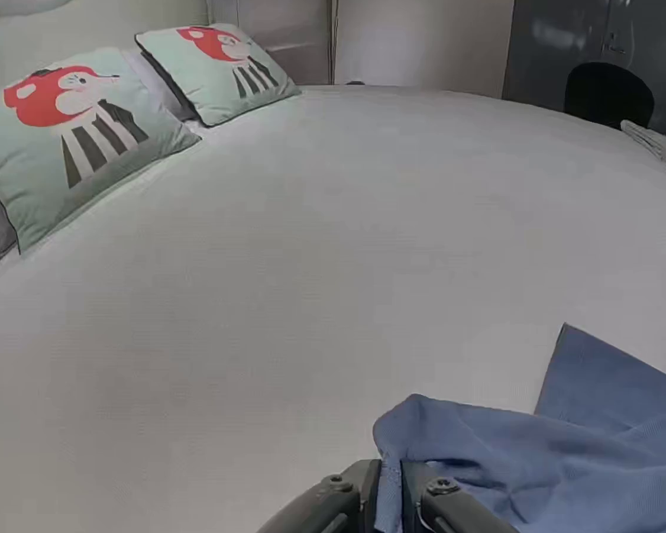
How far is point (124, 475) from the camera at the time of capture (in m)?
0.149

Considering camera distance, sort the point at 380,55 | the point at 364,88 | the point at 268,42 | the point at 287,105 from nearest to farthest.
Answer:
1. the point at 287,105
2. the point at 364,88
3. the point at 268,42
4. the point at 380,55

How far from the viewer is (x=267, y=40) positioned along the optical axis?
5.765 feet

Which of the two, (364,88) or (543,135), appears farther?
(364,88)

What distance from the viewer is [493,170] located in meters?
0.423

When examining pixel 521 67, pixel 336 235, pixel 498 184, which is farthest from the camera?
pixel 521 67

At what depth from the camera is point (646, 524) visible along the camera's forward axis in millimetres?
74

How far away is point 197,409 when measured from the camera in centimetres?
18.1

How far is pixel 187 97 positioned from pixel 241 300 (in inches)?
31.13

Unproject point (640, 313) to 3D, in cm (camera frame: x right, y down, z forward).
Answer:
(25.0, 2.8, 19.3)

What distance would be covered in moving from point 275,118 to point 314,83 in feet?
6.105

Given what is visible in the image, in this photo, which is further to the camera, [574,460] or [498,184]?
[498,184]

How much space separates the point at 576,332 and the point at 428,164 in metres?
0.320

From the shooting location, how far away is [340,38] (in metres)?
2.410

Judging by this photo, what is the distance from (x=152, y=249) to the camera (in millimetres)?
338

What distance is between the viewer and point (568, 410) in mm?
144

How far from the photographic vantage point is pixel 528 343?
0.188m

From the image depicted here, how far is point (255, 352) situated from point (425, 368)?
0.357 feet

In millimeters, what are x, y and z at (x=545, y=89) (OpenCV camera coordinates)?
(1549, -1481, 2073)

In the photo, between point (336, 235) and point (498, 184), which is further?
point (498, 184)

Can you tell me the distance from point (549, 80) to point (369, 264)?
9.150 ft

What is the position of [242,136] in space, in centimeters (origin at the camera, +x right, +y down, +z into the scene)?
(-19.2, -26.9, 66.1)

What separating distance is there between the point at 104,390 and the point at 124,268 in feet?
0.516
